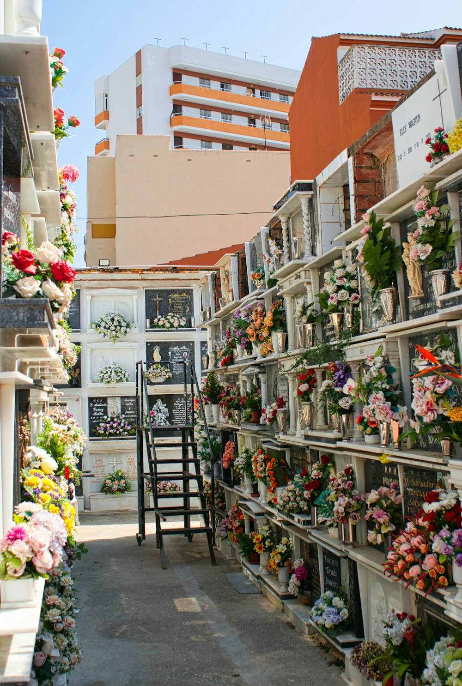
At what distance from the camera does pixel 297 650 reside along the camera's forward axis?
6.90m

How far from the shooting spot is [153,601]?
29.8ft

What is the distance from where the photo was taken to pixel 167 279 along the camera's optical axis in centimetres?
1827

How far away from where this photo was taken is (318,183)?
756 cm

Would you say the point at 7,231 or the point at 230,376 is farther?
the point at 230,376

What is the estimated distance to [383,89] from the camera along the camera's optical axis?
30.2 feet

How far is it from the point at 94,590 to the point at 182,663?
327cm

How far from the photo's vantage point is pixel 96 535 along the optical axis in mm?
14008

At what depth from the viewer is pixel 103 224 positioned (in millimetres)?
21969

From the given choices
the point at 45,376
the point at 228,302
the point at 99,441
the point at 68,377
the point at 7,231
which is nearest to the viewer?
the point at 7,231

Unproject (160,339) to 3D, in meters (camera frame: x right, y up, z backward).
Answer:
(-1.94, 0.11, -18.25)

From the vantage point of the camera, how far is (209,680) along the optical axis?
6.38m

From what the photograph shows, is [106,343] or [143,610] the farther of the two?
[106,343]

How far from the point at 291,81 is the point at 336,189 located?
32496mm

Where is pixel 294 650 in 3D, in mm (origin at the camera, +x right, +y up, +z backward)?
(657, -3181, -6918)

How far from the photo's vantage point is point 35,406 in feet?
24.1

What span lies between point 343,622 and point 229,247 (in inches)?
616

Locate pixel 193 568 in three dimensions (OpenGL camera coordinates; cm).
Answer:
(-61, -370, -1096)

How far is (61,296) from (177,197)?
18.1 m

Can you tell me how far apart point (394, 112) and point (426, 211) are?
145 centimetres

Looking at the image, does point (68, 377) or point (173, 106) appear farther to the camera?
point (173, 106)

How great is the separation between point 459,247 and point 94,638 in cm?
598

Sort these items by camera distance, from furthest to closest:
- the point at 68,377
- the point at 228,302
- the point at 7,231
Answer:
the point at 228,302
the point at 68,377
the point at 7,231
